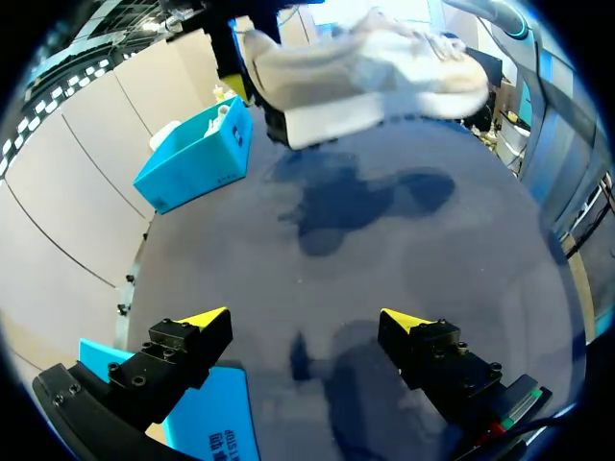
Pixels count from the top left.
how far away is the shoe located at (375, 67) from the camera in this shot
[cm] No need to be exact. Return JSON.
Answer:
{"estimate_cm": 11}
How much further from the lens than pixel (330, 99) is pixel (148, 150) in cm? No need to be exact. Return JSON.
Answer:
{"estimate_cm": 157}
hey which is further back, pixel (421, 200) or pixel (330, 391)
Return JSON.
Answer:
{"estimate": "pixel (421, 200)"}
distance from camera to pixel (477, 225) in cm? No need to be exact. Return JSON.
Answer:
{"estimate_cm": 25}
Depth of pixel (354, 156) from the viewer in cm? No need to be exact. Return JSON.
Answer:
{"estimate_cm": 41}
the depth at pixel (175, 113) in cm? No need to be exact. Return JSON.
Answer:
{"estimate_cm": 179}
